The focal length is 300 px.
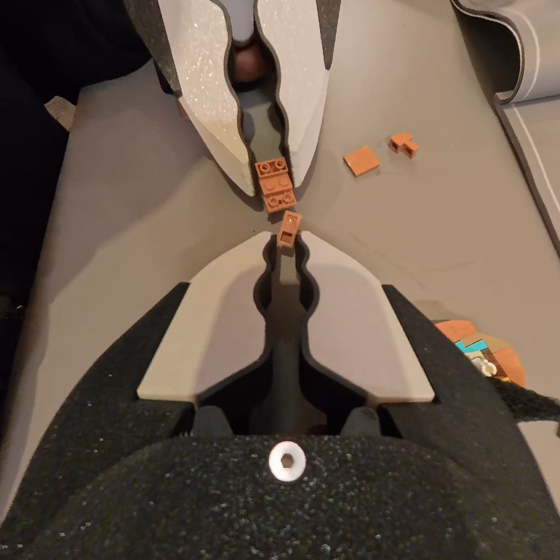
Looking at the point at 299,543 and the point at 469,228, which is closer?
the point at 299,543

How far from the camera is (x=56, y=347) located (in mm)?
178

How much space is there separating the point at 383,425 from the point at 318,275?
1.91 inches

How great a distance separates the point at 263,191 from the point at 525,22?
0.163 metres

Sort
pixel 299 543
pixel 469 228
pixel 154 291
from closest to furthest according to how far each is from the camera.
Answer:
1. pixel 299 543
2. pixel 469 228
3. pixel 154 291

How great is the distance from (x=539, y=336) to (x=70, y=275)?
258 mm

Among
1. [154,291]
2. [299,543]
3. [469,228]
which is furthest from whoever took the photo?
[154,291]

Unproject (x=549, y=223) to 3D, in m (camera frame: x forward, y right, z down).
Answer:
(0.145, 0.136, -0.029)

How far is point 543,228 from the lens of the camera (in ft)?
0.482

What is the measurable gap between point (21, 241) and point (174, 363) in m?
0.198

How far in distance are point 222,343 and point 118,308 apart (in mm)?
130

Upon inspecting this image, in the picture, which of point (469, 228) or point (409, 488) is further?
point (469, 228)

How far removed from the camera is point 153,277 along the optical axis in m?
0.180

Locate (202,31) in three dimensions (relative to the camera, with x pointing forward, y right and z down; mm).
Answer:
(121, -34, -108)

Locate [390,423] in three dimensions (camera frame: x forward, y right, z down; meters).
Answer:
(0.062, 0.022, 0.029)

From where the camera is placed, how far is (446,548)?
0.044m

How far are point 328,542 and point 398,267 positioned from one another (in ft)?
0.430

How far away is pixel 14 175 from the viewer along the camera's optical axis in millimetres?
196

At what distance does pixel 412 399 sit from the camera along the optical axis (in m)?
0.065

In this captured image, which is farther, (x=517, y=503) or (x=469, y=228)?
(x=469, y=228)

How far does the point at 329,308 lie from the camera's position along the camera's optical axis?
0.087 m

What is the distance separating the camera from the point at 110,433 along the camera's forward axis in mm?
60

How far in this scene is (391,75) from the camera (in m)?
0.190
